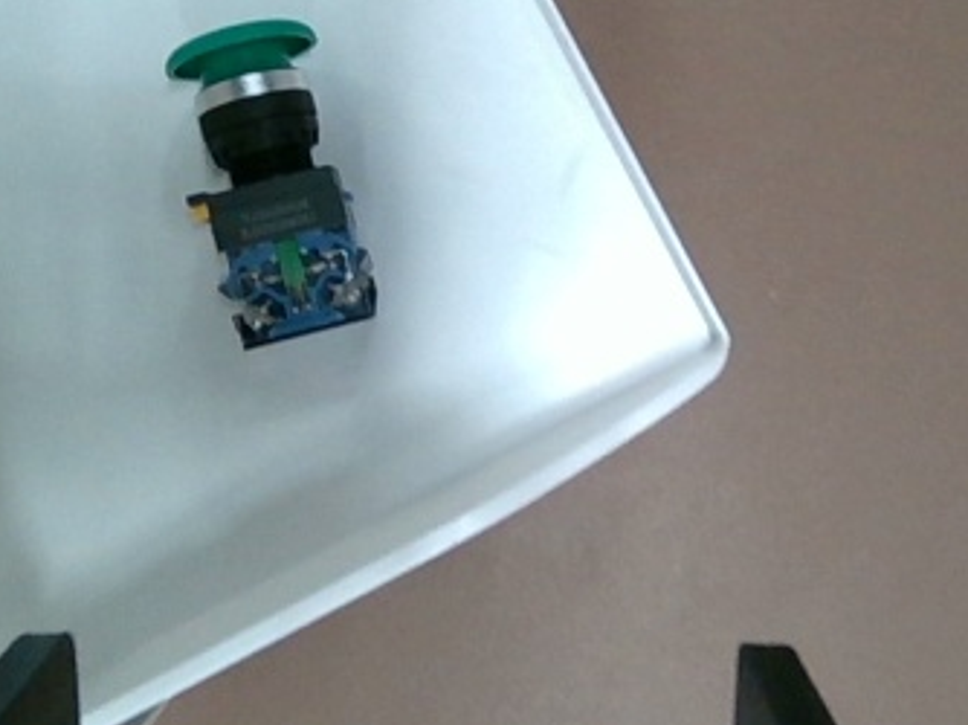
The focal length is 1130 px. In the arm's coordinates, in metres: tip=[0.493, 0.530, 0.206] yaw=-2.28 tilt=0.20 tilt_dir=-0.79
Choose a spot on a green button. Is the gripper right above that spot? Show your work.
Green button: at (265, 187)
Going straight down, the gripper lands at: (436, 551)
Gap right in the picture ~ -0.042 m
Gap up in the picture ~ 0.089 m
Picture right, in the arm's axes = (cos(yaw), sin(yaw)) = (cos(-2.28), sin(-2.28)) = (-0.651, -0.759)
Picture up, in the arm's axes = (-sin(yaw), cos(yaw)) = (0.759, -0.651)
Move = gap right * picture right + gap up * picture up = -0.042 * (-0.651, -0.759) + 0.089 * (0.759, -0.651) = (0.095, -0.026) m
New position = tip + move = (0.493, 0.530) + (0.095, -0.026) = (0.588, 0.504) m
Distance to move = sqrt(0.095**2 + (-0.026)**2) = 0.098 m
Lined up (within 0.02 m)? 0.098 >= 0.02, so no
